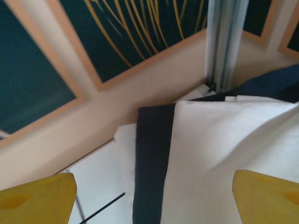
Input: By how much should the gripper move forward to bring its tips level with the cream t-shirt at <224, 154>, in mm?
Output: Roughly 62 millimetres.
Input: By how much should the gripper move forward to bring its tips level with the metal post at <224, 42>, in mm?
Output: Roughly 279 millimetres.
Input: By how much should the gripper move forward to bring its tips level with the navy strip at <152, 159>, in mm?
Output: Roughly 100 millimetres.
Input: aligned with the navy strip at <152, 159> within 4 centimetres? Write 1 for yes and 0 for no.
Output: 0
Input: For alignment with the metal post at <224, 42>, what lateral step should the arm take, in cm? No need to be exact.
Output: 13 centimetres to the right.
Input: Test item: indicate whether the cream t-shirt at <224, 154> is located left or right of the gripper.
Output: Right.
